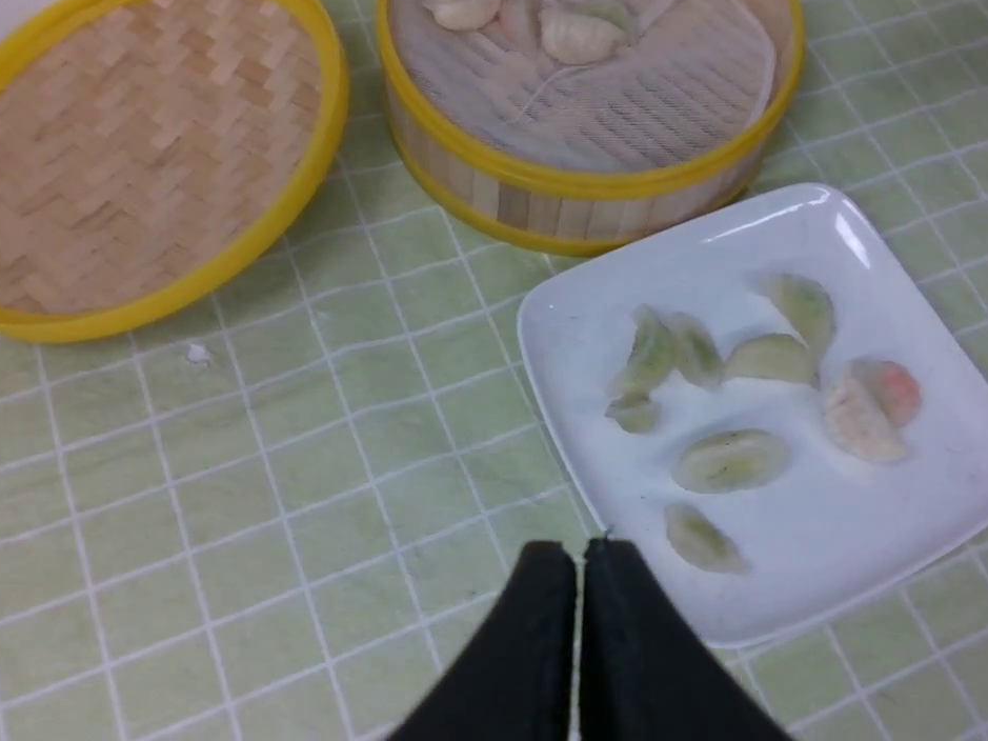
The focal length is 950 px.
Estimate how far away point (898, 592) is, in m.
0.50
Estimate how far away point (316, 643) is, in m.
0.47
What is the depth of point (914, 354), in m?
0.56
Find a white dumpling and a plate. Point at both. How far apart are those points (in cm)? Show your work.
White dumpling: at (863, 432), depth ≈ 51.8 cm
Plate: at (848, 523), depth ≈ 51.3 cm
Gap across the image ≈ 5.0 cm
Depth gap = 51.8 - 51.3 = 0.5 cm
Total distance = sqrt(gap across the image^2 + depth gap^2) = sqrt(5.0^2 + 0.5^2) = 5.0 cm
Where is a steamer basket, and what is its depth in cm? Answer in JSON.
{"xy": [563, 211], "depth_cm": 54.1}
